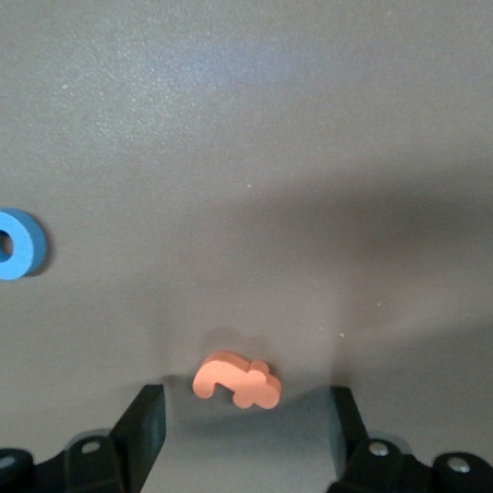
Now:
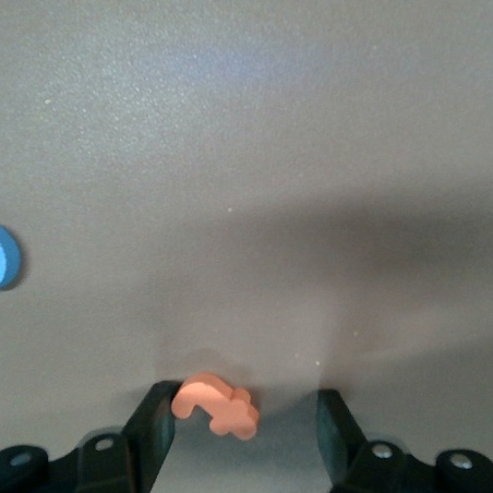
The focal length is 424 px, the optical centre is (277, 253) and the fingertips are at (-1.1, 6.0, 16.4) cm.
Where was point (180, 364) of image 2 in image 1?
[201, 343]
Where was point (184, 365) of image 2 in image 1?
[205, 344]
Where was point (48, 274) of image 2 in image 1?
[73, 258]
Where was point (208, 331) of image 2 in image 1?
[228, 308]
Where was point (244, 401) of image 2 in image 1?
[264, 373]
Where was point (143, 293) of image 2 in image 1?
[167, 273]
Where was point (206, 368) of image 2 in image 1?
[224, 345]
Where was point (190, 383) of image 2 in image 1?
[208, 362]
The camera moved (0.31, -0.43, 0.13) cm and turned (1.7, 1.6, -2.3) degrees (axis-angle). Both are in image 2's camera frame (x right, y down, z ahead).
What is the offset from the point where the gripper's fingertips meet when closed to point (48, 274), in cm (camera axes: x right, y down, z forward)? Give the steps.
Same point in image 1: (73, 258)
Lens distortion: small
With the camera's turn undone = (73, 258) rotated by (-1.7, -1.6, 2.3) degrees = (58, 262)
Shift in y = 262 - 274 = -12 px
Pixels from centre = 262 - 253 = 9 px
Depth = (focal length * move down - pixels from centre * move ahead) / shift = (424 * (-0.43) - 9 * 0.13) / (-12) = (-182.32 - 1.17) / (-12) = -183.49 / (-12) = 15.3 cm
Right of the camera = (x - centre x) * depth / focal length = (48 - 277) * 15.3 / 424 = -8.3 cm
Down from the camera = (y - centre y) * depth / focal length = (274 - 253) * 15.3 / 424 = 0.8 cm
From the fingertips = (right, down, depth) - fingertips = (-8.3, 0.8, 15.3) - (-1.1, 6.0, 16.4) = (-7.2, -5.2, -1.1) cm
Between the fingers? no
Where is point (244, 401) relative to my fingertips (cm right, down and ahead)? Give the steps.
Same point in image 1: (264, 373)
Lens distortion: small
With the camera's turn undone = (264, 373) rotated by (-1.7, -1.6, 2.3) degrees = (247, 386)
Shift in y = 386 - 401 = -15 px
Pixels from centre = 386 - 253 = 133 px
Depth = (focal length * move down - pixels from centre * move ahead) / shift = (424 * (-0.43) - 133 * 0.13) / (-15) = (-182.32 - 17.29) / (-15) = -199.61 / (-15) = 13.3 cm
Right of the camera = (x - centre x) * depth / focal length = (244 - 277) * 13.3 / 424 = -1.0 cm
Down from the camera = (y - centre y) * depth / focal length = (401 - 253) * 13.3 / 424 = 4.6 cm
From the fingertips = (right, down, depth) - fingertips = (-1.0, 4.6, 13.3) - (-1.1, 6.0, 16.4) = (0.1, -1.4, -3.1) cm
Between the fingers? maybe
